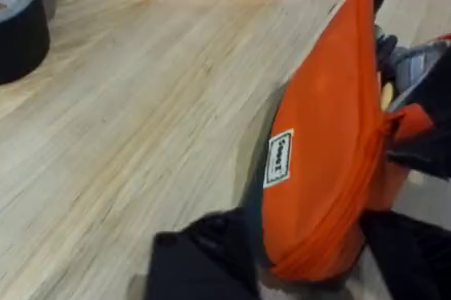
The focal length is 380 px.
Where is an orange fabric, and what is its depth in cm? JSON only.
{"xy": [342, 179], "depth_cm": 18.6}
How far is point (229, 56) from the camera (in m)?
0.33
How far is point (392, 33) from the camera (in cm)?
40.3
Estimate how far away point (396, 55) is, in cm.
31.6
